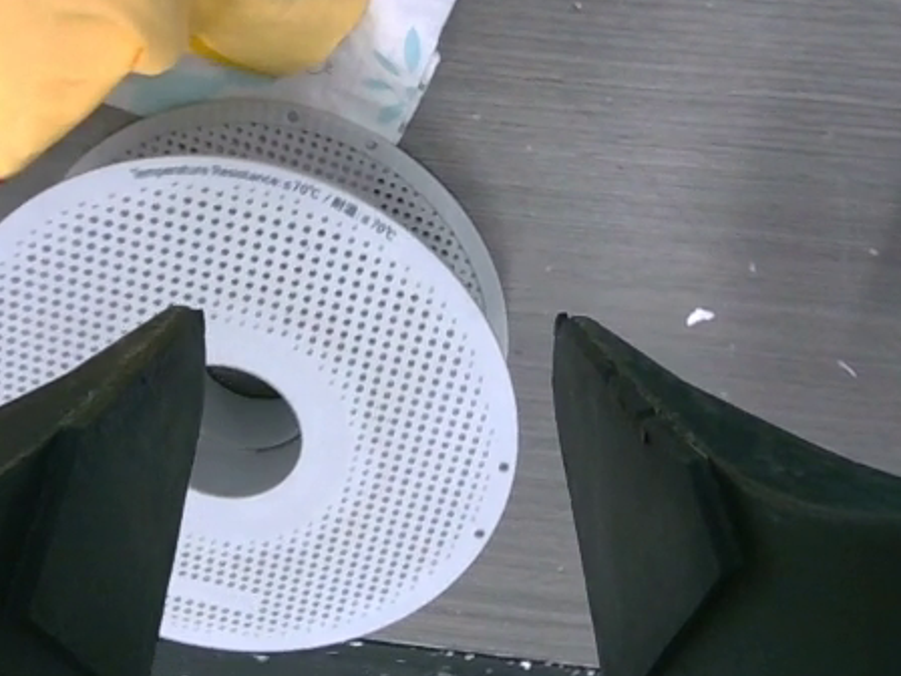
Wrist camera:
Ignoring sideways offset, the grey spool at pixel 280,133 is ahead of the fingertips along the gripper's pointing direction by 5.9 inches.
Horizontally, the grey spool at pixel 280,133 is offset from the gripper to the left.
